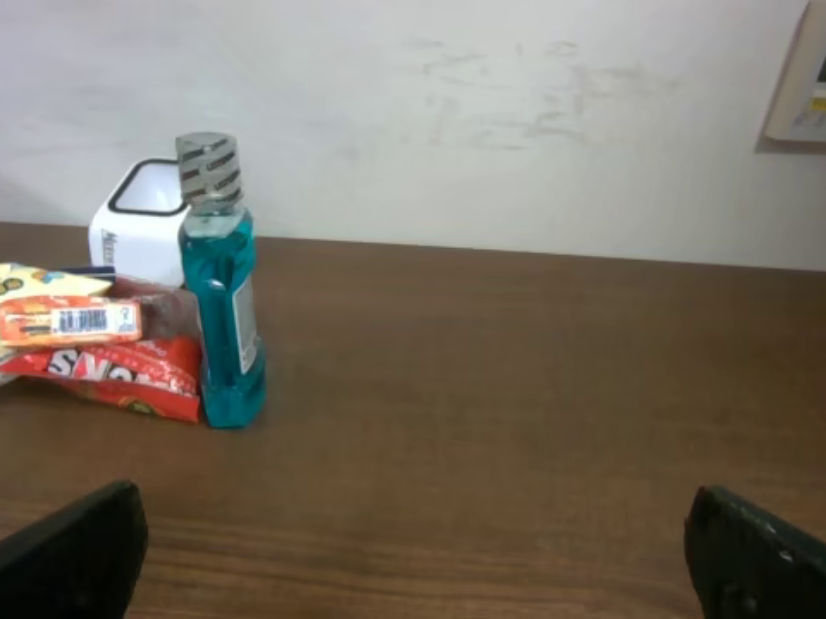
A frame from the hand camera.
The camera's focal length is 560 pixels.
How far to the side of the end effector does the Listerine bottle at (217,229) lie?
left 107mm
fingers to the red snack bag at (136,375) how far
about 306mm
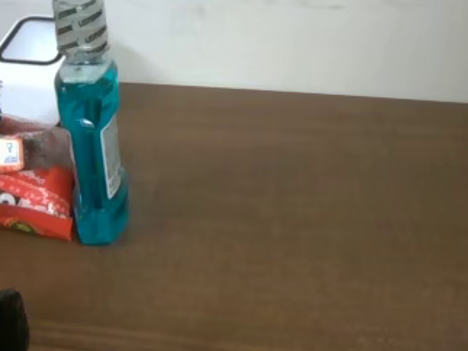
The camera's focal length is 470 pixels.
How far to the side of the end effector does the Listerine bottle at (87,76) lie?
left 107mm
fingers to the red snack bag at (19,200) how far
about 306mm
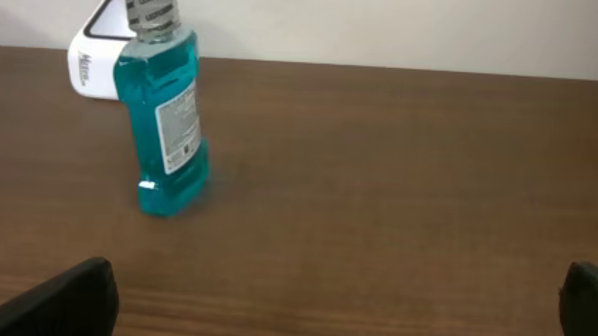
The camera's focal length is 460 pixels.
How far to the side of the end effector does the Listerine bottle lie?
left 118mm
